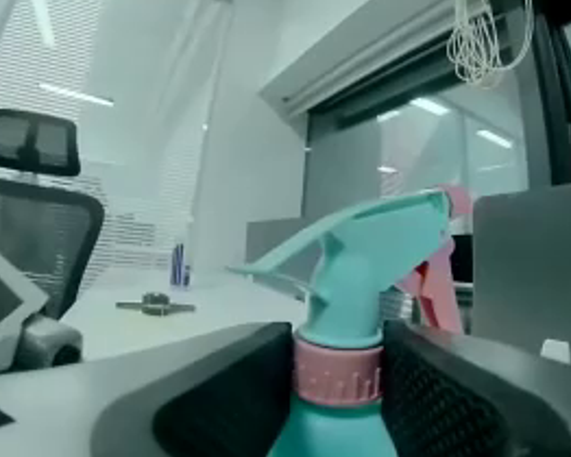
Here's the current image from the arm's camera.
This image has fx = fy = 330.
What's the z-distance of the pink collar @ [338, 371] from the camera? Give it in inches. 3.9 in
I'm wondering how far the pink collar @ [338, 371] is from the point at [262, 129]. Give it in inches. 72.7 in
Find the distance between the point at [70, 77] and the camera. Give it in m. 1.430 m
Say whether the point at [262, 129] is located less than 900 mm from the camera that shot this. no
